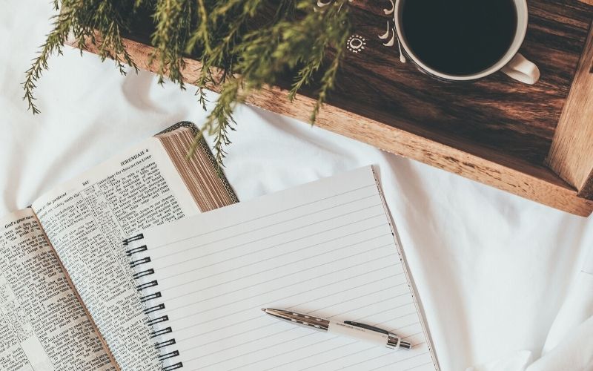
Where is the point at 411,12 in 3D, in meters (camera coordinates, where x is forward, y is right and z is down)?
(0.57, 0.12, -0.18)

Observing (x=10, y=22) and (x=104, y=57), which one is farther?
(x=10, y=22)

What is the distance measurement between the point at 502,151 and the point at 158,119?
1.48ft

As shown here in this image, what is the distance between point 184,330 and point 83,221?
0.65ft

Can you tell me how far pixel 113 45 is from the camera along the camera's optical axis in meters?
0.60

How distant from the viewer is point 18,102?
2.53ft

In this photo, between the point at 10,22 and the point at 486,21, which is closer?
the point at 486,21

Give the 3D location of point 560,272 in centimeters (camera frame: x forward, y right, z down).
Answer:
(72, 35, 11)

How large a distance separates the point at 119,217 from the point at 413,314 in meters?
0.41

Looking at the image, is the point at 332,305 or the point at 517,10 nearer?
the point at 517,10

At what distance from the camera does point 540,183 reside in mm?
591

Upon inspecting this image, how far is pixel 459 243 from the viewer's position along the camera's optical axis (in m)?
0.72

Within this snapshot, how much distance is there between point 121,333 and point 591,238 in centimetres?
62

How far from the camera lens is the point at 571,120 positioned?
1.92ft

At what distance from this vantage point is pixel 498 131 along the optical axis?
2.08 feet

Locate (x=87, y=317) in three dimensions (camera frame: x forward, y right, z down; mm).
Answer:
(730, -278, 176)

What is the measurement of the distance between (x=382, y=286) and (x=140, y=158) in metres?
0.36

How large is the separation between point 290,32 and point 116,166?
0.43 metres

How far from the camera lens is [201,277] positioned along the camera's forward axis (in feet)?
2.32

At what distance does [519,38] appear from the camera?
1.78 ft

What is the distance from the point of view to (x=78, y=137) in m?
0.76
